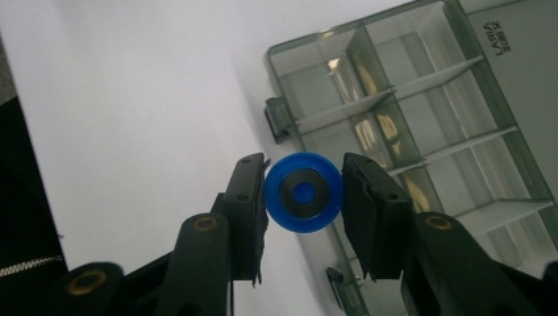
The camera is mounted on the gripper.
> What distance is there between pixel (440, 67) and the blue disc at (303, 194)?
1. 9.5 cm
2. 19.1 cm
2. 19.1 cm
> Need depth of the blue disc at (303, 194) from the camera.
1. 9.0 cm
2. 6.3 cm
1. 9.0 cm
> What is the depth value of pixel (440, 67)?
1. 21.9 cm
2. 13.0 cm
1. 21.9 cm
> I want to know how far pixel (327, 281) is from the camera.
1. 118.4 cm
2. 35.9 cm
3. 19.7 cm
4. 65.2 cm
3. 19.7 cm
